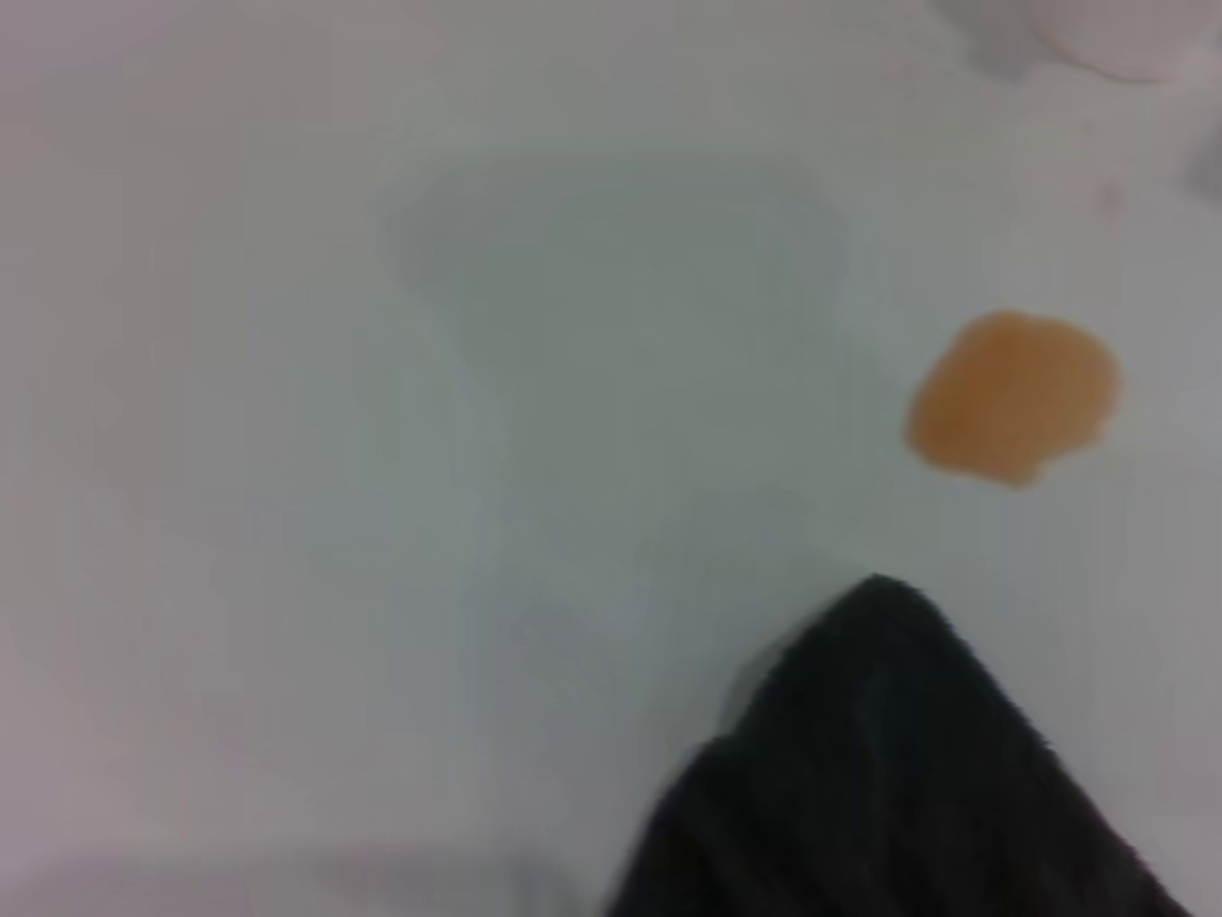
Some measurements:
Question: How about the stain at (1024, 390), does it exceed 1.9 centimetres across?
Answer: yes

